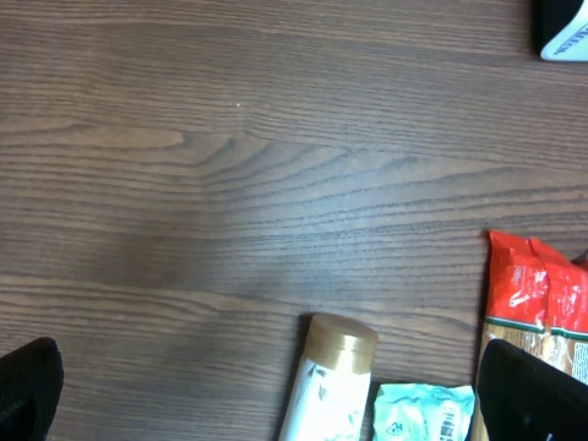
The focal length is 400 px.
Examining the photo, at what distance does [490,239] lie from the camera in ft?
1.059

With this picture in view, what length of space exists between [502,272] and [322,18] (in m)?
0.242

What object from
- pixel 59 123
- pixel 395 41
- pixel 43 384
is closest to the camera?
pixel 43 384

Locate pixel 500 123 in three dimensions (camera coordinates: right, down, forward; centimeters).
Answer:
(16.7, -7.9, 33.5)

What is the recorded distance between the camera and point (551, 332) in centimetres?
28.9

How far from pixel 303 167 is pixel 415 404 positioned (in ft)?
0.635

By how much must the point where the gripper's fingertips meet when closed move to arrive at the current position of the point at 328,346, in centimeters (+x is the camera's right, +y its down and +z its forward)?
(3.1, 4.9, 16.9)

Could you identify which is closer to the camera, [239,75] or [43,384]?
[43,384]

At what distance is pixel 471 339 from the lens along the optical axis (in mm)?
322

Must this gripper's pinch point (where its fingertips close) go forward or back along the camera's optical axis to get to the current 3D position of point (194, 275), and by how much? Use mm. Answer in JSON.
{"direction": "forward", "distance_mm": 206}

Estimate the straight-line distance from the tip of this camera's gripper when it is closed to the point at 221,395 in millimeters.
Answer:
231

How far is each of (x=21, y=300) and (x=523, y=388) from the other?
0.327 metres

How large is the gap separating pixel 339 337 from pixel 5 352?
0.817 feet

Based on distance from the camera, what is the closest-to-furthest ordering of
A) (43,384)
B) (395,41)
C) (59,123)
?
(43,384)
(59,123)
(395,41)

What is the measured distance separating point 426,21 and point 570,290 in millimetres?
234

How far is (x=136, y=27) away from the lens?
0.308 metres

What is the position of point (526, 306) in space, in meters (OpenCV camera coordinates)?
(0.165, 0.062, 0.294)

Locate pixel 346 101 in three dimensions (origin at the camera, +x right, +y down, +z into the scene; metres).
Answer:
(0.041, -0.096, 0.323)

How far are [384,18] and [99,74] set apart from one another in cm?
23.4

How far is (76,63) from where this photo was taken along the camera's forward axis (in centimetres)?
30.1

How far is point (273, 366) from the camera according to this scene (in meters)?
0.304

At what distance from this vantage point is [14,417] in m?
0.075

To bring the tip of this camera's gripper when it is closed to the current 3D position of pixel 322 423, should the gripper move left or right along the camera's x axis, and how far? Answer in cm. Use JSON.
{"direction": "right", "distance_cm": 2.7}

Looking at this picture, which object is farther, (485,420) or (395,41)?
(395,41)

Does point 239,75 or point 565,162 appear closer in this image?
point 239,75

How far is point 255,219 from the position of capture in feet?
1.013

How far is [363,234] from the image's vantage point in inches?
12.49
